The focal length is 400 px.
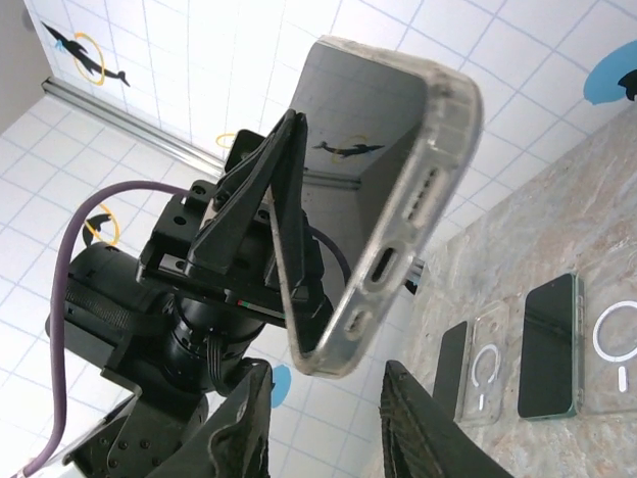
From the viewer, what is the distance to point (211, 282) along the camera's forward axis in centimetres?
19.5

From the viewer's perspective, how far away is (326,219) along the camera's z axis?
113mm

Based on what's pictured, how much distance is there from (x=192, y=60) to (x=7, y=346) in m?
0.598

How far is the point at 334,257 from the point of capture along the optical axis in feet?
0.322

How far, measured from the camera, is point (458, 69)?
0.532 metres

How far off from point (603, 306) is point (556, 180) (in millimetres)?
236

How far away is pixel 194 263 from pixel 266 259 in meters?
0.039

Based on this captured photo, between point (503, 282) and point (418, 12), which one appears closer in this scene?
point (418, 12)

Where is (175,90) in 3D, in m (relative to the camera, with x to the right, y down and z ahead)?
(-0.283, -0.293, 0.783)

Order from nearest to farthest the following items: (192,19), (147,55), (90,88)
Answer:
(192,19), (147,55), (90,88)

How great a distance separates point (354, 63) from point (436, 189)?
6.5cm

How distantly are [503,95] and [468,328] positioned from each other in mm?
326

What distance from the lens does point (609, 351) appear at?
336 mm

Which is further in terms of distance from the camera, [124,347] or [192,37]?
[192,37]

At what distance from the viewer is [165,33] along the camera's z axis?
67.2 centimetres

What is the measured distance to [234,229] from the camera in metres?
0.183

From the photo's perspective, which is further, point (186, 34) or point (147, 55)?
point (147, 55)

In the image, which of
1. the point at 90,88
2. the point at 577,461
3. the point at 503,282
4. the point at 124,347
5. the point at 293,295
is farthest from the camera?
the point at 90,88

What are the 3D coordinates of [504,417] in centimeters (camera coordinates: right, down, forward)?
(19.8, 18.9, 42.0)

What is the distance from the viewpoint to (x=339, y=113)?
0.124m

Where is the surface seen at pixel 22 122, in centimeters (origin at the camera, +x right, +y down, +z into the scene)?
(-64.3, -25.4, 85.9)

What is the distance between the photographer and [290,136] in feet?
0.564

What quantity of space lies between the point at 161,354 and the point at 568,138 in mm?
578
